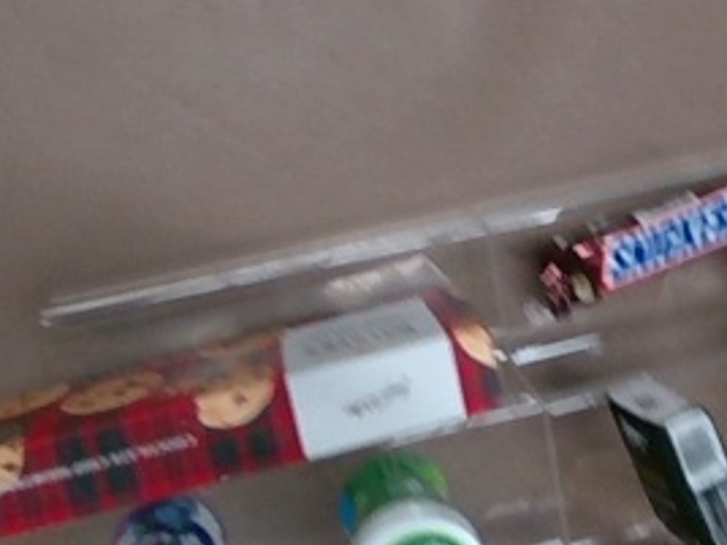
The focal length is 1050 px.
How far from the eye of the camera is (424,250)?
22.39 inches

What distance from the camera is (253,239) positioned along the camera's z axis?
0.560 metres

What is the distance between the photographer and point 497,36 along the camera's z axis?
558mm

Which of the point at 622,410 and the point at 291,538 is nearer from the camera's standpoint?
the point at 622,410

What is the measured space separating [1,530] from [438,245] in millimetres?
256

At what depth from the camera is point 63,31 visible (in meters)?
0.534

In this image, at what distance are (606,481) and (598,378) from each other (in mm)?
60

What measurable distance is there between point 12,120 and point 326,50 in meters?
0.165

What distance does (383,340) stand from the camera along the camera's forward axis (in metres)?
0.482

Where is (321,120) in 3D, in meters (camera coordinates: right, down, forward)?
(-0.022, -0.081, 0.555)

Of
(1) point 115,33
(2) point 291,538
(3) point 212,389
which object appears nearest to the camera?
(3) point 212,389

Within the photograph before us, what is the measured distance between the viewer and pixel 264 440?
1.527 feet

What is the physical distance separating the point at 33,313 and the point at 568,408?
0.293 meters

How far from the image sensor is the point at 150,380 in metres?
0.508

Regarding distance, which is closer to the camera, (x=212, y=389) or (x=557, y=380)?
(x=212, y=389)

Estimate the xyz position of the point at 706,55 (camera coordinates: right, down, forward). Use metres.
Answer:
(0.193, -0.122, 0.572)

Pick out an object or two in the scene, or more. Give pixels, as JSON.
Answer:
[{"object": "rack", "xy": [622, 361]}]

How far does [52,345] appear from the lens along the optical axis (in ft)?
1.824
